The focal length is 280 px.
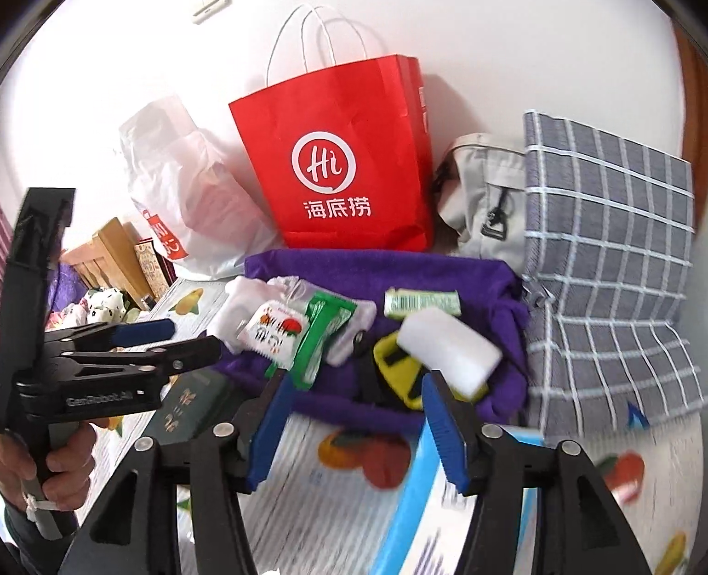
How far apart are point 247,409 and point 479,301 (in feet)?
0.943

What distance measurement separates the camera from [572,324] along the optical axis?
0.762ft

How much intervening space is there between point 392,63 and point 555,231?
0.233m

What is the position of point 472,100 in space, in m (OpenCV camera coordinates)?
(0.165, -0.268, 0.312)

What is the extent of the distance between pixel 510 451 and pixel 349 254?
0.337 m

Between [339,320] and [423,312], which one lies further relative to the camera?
[339,320]

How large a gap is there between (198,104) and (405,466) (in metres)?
0.657

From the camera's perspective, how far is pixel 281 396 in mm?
91

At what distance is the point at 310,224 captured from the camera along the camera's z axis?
402 mm

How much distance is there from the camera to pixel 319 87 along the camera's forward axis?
25.8 cm

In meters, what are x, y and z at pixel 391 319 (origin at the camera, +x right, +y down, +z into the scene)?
(0.043, 0.036, 0.317)

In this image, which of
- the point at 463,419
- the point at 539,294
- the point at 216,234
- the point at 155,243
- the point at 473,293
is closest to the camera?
the point at 463,419

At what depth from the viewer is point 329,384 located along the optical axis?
27.1 cm

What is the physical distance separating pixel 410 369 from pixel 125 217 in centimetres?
101.7

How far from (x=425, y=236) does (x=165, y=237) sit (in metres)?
0.396

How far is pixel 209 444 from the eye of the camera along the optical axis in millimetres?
61

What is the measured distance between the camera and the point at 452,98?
320 mm

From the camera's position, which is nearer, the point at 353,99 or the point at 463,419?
the point at 463,419

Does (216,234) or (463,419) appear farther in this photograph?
(216,234)

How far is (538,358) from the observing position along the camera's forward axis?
0.679 ft

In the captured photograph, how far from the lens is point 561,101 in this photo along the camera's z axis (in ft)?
0.836

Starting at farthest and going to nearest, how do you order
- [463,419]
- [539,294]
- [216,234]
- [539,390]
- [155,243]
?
1. [155,243]
2. [216,234]
3. [539,294]
4. [539,390]
5. [463,419]

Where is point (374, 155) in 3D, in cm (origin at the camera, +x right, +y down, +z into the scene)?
(2.3, -15.2, 30.0)
